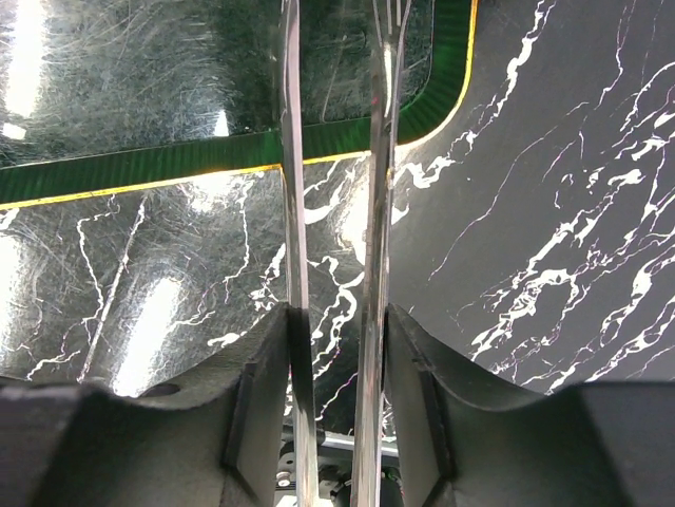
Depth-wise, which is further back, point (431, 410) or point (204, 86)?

point (204, 86)

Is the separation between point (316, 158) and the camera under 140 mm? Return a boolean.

False

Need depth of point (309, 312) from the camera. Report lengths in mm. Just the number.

269

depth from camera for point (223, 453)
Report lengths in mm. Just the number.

63

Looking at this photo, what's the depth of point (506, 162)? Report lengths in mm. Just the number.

228

